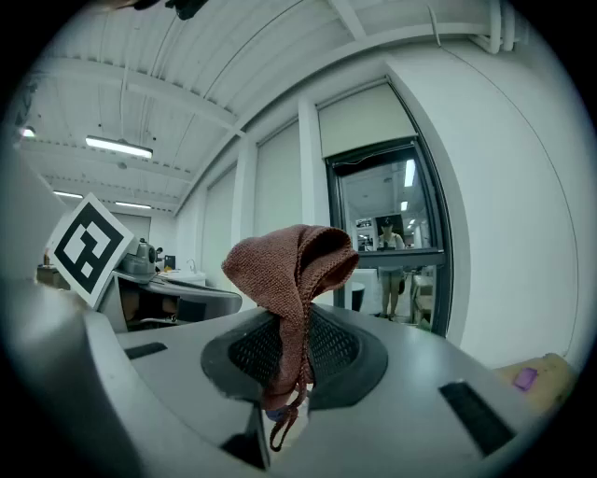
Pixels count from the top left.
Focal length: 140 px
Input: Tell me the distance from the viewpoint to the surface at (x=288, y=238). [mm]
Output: 104
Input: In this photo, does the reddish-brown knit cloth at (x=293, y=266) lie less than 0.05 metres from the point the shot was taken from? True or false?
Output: False
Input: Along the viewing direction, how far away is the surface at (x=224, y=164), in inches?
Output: 82.4
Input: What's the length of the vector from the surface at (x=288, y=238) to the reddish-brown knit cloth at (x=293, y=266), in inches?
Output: 0.8
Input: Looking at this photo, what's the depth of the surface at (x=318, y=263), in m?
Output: 0.104
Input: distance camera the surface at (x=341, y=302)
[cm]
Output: 107.8
